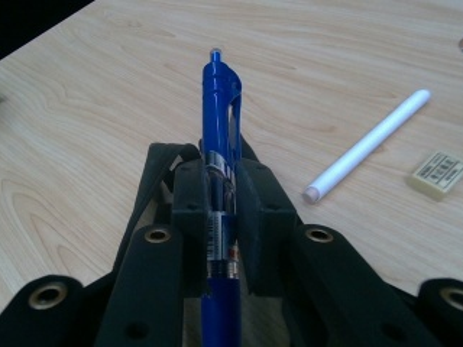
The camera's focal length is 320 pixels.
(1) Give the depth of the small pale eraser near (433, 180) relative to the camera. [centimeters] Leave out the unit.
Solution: 21.0
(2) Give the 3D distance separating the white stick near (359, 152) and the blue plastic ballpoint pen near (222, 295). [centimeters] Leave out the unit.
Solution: 19.8
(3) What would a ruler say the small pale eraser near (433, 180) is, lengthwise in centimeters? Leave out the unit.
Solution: 3.3
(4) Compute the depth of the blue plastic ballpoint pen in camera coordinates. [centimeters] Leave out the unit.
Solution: 9.0
